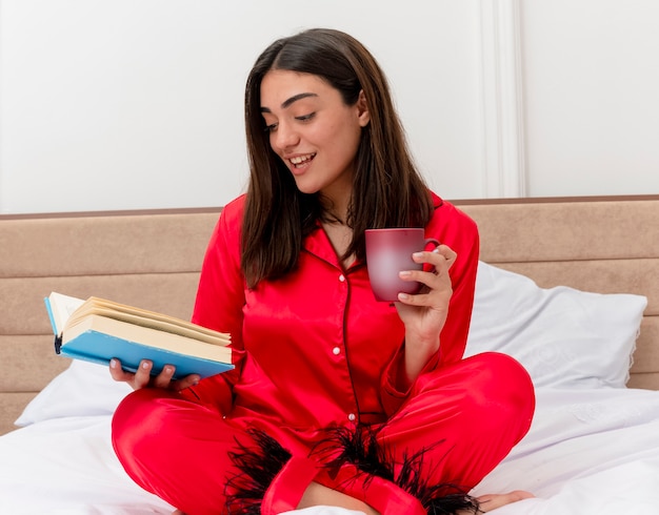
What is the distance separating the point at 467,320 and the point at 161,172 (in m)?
1.38

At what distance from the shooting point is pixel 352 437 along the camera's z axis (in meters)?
1.47

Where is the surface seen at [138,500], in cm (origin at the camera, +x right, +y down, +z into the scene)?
(-34, 43, 147)

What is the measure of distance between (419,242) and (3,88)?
190 centimetres

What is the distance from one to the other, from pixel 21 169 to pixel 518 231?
161cm

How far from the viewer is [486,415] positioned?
1375mm

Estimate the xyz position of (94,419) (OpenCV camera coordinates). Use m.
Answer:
(-0.57, 0.40, 2.02)

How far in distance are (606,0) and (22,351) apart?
2154 millimetres

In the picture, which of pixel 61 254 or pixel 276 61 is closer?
pixel 276 61

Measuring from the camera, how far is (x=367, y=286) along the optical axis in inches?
63.4

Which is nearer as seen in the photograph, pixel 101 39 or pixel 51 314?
pixel 51 314

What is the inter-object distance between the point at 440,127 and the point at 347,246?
1.14 meters

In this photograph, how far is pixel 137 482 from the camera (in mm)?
1387

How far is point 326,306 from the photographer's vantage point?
1.59 metres

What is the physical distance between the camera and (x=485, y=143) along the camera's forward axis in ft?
8.72

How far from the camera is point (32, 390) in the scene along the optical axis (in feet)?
8.32

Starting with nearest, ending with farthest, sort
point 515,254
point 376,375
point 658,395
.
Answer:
point 376,375, point 658,395, point 515,254

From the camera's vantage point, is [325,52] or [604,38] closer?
[325,52]

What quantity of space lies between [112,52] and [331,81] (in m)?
1.33

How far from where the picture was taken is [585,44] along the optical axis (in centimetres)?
267

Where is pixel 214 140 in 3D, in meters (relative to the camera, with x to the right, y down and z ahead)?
(-0.37, -0.38, 2.68)

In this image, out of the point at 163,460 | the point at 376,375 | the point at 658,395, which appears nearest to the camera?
the point at 163,460

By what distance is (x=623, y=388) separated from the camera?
223 cm
